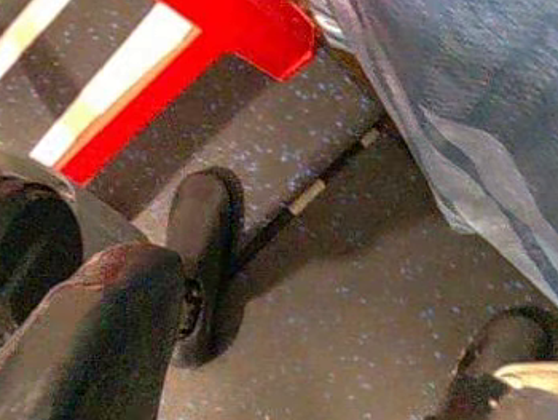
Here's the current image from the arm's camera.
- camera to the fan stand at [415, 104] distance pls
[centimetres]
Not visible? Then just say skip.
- skip
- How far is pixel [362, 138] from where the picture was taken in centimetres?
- It's roughly 63.7 cm from the lens.
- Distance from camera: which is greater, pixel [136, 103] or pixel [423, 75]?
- Pixel [136, 103], by depth.
